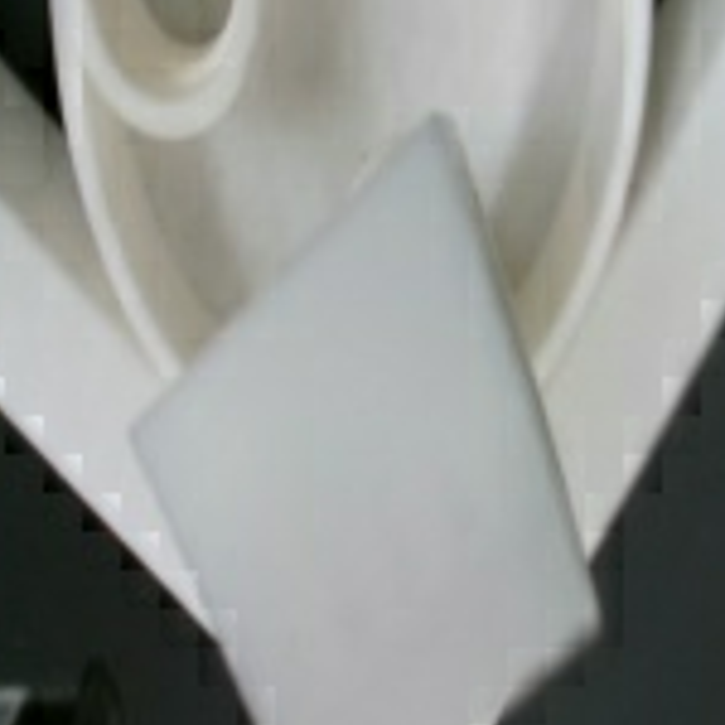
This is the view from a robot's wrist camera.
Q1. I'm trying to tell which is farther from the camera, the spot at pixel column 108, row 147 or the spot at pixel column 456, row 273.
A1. The spot at pixel column 108, row 147.

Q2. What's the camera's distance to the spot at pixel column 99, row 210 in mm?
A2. 135 mm.

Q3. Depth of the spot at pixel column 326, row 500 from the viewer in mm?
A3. 78 mm.

